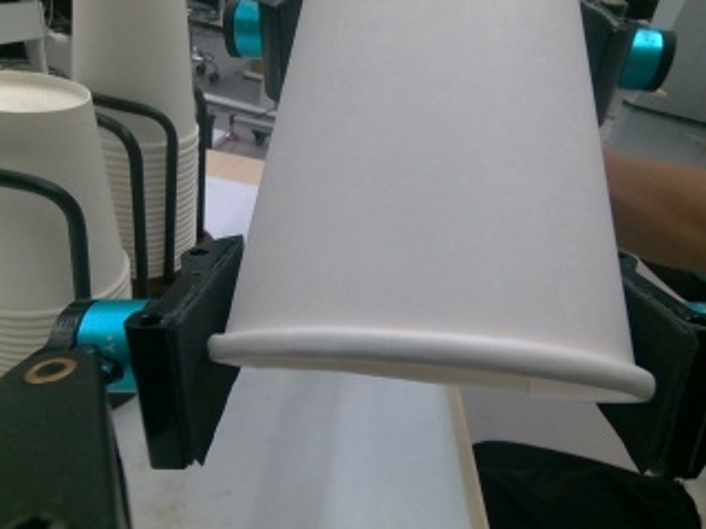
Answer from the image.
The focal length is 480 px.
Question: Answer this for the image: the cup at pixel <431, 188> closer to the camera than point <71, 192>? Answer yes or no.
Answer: yes

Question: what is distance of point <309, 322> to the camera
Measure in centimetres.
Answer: Estimated at 6.8 centimetres.

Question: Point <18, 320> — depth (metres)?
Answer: Point <18, 320> sits about 0.213 metres away.

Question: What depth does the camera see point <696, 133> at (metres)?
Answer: The camera is 3.818 metres from point <696, 133>.

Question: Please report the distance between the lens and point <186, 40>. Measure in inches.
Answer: Roughly 11.0 inches from the viewpoint.

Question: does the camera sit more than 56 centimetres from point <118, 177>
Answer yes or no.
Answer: no

